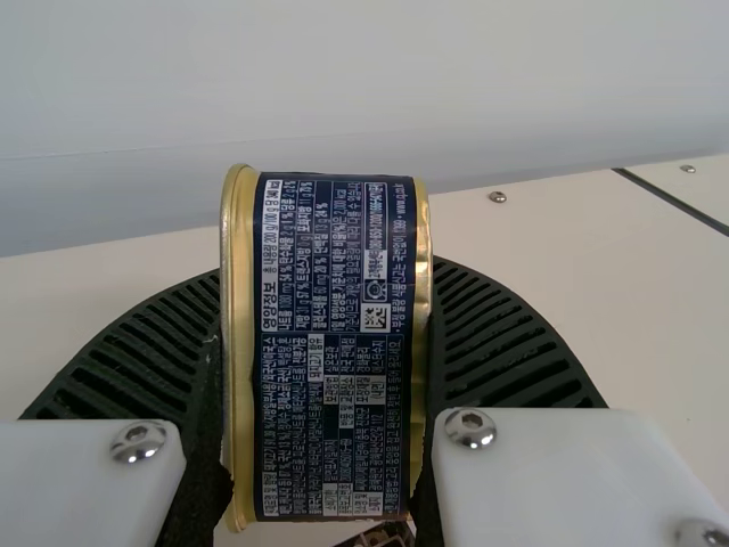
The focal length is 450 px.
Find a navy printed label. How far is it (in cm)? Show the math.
Position in the image: (333, 236)
Edge pixels: (332, 519), (335, 176)
Span in pixels = √((335 − 332)² + (519 − 176)²) = 343 px
Real span ≈ 8.1 cm
Distance = focal length × real span ÷ span in pixels = 450 × 8.1 ÷ 343 = 10.6 cm
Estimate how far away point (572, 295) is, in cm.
27.5
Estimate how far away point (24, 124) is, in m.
0.253
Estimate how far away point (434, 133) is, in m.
0.374
